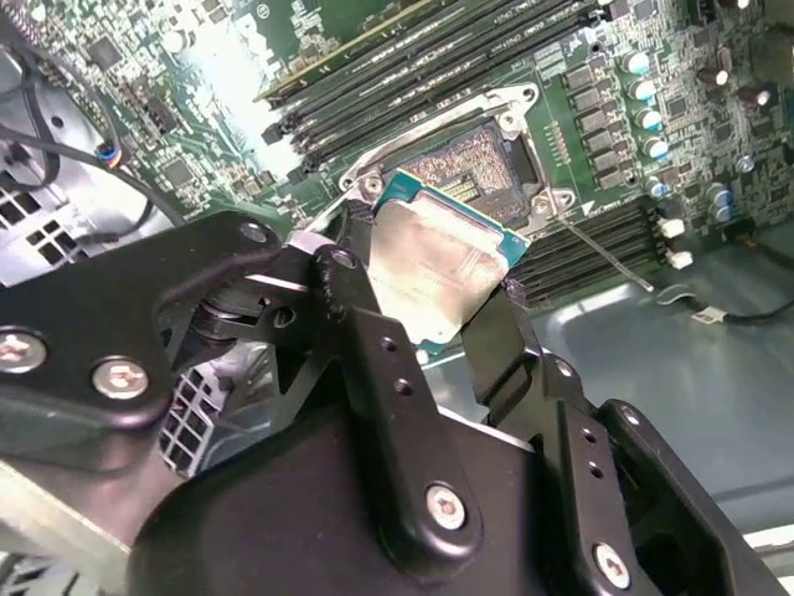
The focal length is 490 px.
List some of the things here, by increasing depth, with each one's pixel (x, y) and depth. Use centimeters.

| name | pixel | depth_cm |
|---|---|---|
| black RAM slot | [417, 40] | 20.8 |
| black RAM slot | [472, 44] | 20.9 |
| black RAM slot | [477, 80] | 21.6 |
| black cable | [49, 57] | 21.9 |
| green motherboard | [257, 107] | 22.8 |
| black cable | [785, 261] | 23.0 |
| black cable | [51, 160] | 23.3 |
| metal CPU socket | [489, 173] | 23.8 |
| black cable | [154, 199] | 24.7 |
| black RAM slot | [558, 265] | 26.6 |
| black cable | [96, 237] | 27.6 |

